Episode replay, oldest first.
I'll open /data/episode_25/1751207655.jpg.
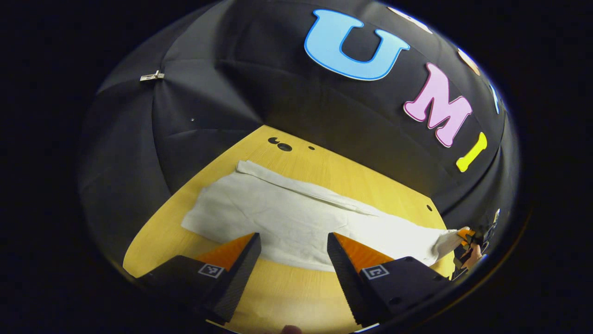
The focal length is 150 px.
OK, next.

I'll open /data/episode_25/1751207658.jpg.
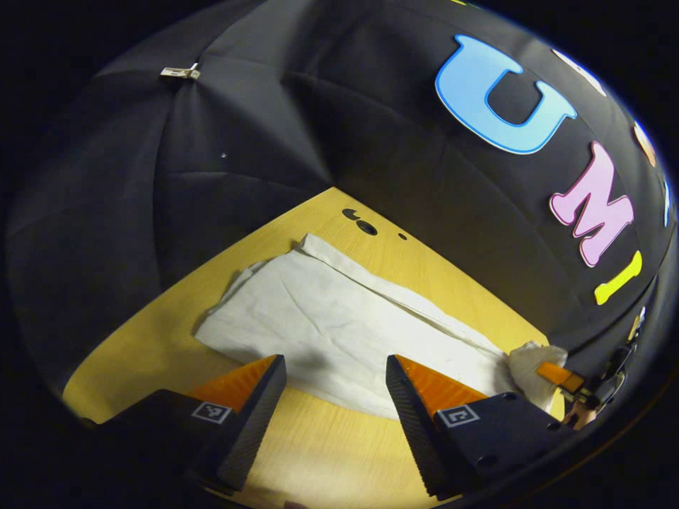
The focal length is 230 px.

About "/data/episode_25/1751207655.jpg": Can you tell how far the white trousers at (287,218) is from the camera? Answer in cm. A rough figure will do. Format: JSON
{"value_cm": 28}
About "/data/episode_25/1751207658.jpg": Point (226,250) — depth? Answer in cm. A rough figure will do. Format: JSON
{"value_cm": 27}
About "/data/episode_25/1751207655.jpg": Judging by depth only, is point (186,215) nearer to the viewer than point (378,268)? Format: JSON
{"value": false}
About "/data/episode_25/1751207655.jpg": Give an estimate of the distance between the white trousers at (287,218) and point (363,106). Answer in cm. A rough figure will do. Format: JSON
{"value_cm": 46}
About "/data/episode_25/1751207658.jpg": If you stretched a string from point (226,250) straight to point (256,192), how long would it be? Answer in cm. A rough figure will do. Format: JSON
{"value_cm": 33}
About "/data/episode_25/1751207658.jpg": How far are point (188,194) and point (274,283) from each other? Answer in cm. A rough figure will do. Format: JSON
{"value_cm": 39}
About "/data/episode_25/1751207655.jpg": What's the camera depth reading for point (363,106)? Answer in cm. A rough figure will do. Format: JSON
{"value_cm": 43}
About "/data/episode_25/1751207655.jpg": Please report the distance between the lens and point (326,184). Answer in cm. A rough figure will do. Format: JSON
{"value_cm": 43}
